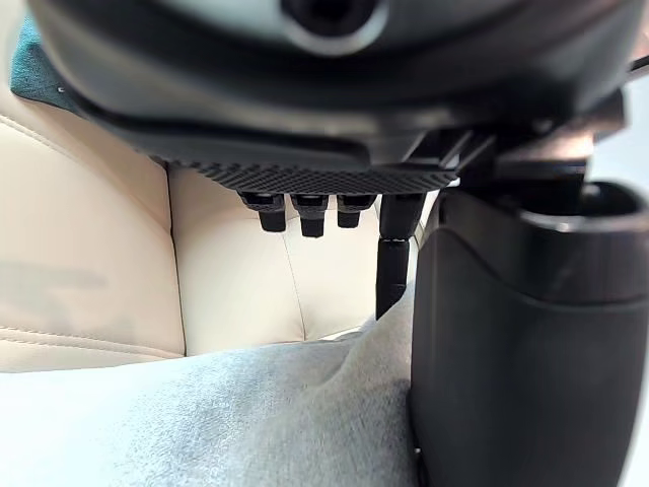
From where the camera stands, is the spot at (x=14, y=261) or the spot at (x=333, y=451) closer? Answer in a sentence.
Measured from the camera, the closer of the spot at (x=14, y=261) and the spot at (x=333, y=451) is the spot at (x=333, y=451).
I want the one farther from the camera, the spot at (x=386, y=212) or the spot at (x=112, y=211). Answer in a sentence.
Looking at the spot at (x=386, y=212) and the spot at (x=112, y=211), the one further back is the spot at (x=112, y=211).
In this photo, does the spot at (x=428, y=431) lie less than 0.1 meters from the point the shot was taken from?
Yes.
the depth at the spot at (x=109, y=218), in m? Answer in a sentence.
The scene depth at the spot at (x=109, y=218) is 0.367 meters.
